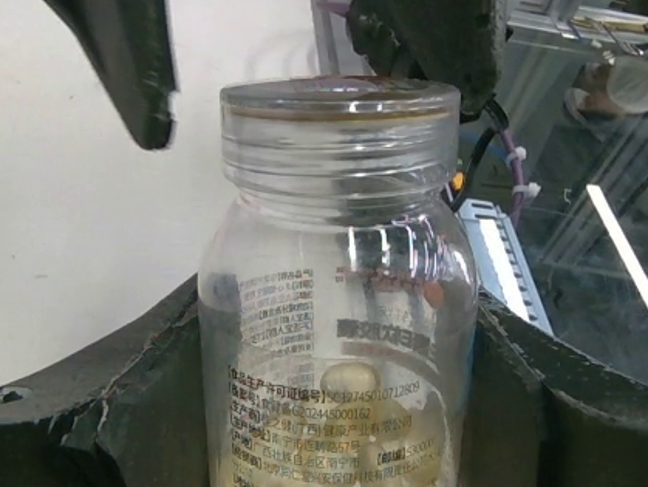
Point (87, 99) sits 421 mm from the camera.
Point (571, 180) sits 483 mm from the camera.
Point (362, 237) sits 94 mm from the camera.
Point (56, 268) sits 328 mm from the camera.
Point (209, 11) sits 531 mm from the camera.
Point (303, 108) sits 86 mm from the camera.
